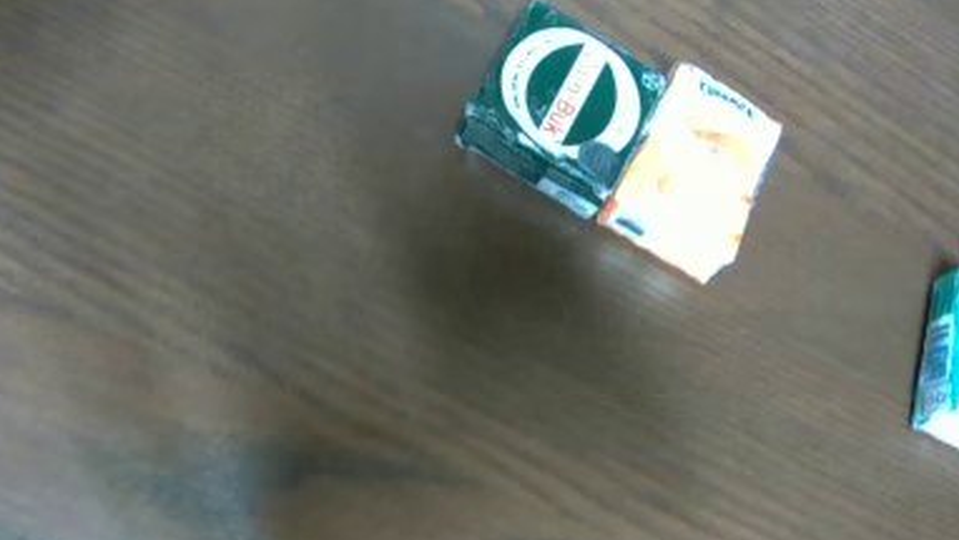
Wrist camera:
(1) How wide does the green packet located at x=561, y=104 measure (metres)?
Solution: Maybe 0.062 m.
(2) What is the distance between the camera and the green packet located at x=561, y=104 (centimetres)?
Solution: 30.6 cm.
